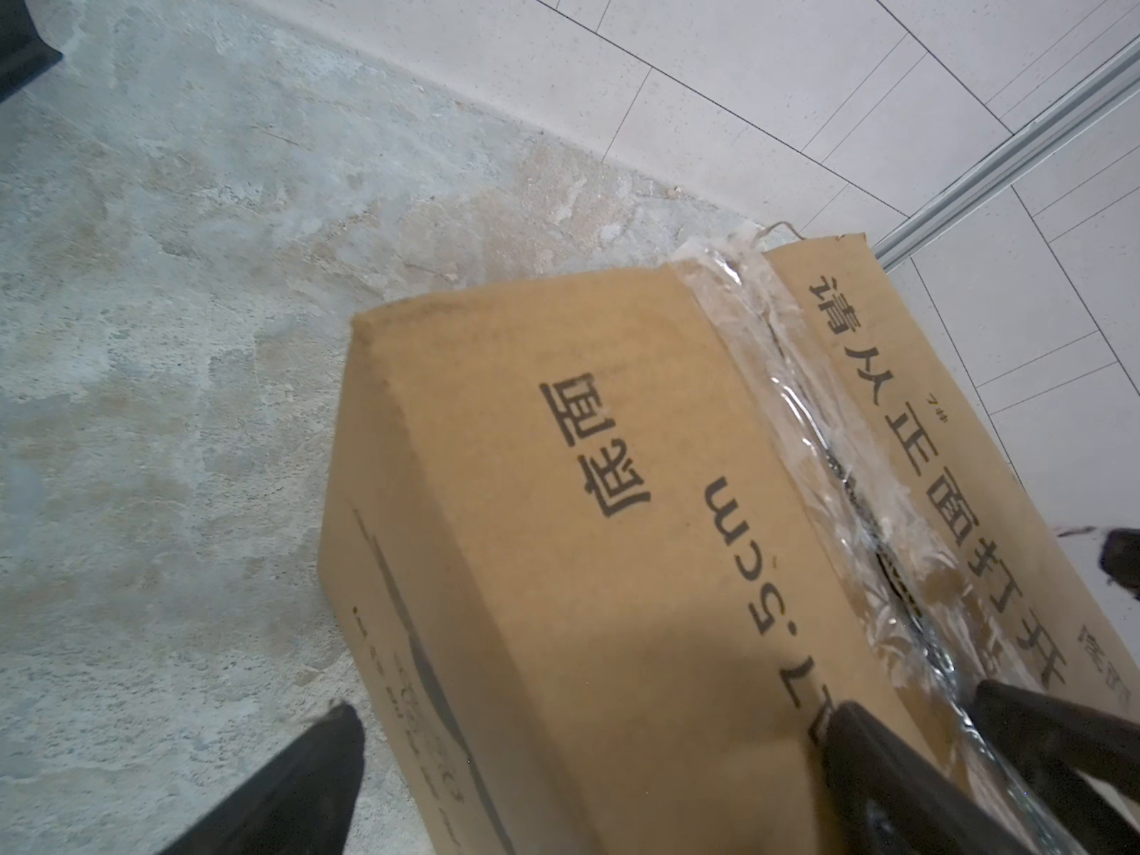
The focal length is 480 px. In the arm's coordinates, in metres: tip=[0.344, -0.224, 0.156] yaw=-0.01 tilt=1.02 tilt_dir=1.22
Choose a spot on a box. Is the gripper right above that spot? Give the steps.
Box: pixel (583, 580)
Spot straight below the gripper: (588, 732)
Offset right in the image ≈ -0.014 m
Offset up in the image ≈ 0.021 m
Image right, in the arm's axes = (cos(yaw), sin(yaw)) = (cos(-0.01), sin(-0.01)) = (1.000, -0.010)
Image up, in the arm's axes = (-sin(yaw), cos(yaw)) = (0.010, 1.000)
Move = offset right · image right + offset up · image up = -0.014 · (1.000, -0.010) + 0.021 · (0.010, 1.000) = (-0.014, 0.021) m
Target = tip + move = (0.344, -0.224) + (-0.014, 0.021) = (0.330, -0.203) m
Length of the move = √((-0.014)² + 0.021²) = 0.025 m
Lined up (within 0.02 m)? 0.025 ≥ 0.02, so no
